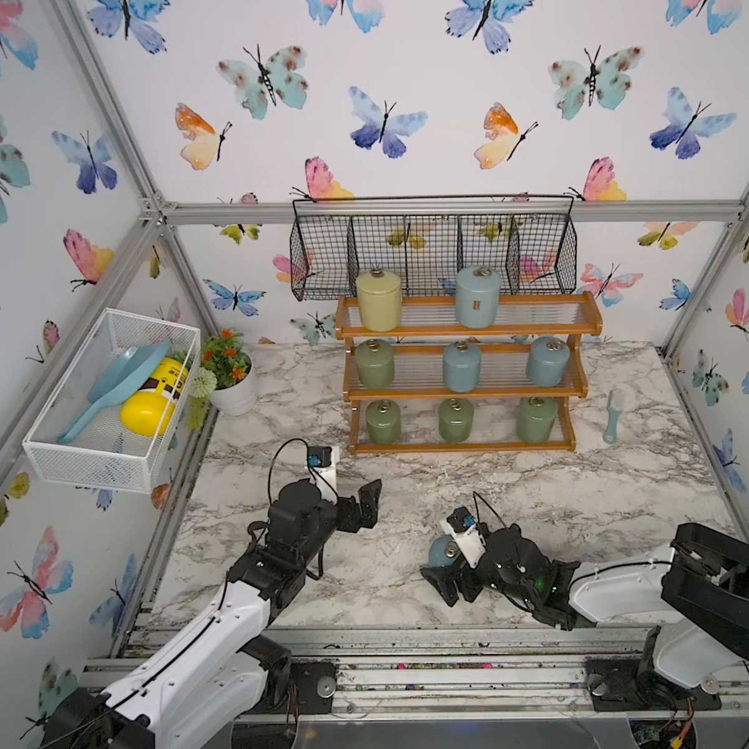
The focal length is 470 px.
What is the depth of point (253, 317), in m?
1.187
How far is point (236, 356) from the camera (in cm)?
102.6
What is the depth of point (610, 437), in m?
1.067
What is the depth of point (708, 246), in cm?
103.3
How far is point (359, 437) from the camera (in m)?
1.065
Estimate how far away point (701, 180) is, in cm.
91.9
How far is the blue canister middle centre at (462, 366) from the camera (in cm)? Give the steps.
Opposite edges: (462, 340), (462, 392)
Actual size: about 10.5 cm
Apparent size = 392 - 340 = 52 px
Depth = focal length * actual size / apparent size = 470 * 10.5 / 52 = 94.9 cm
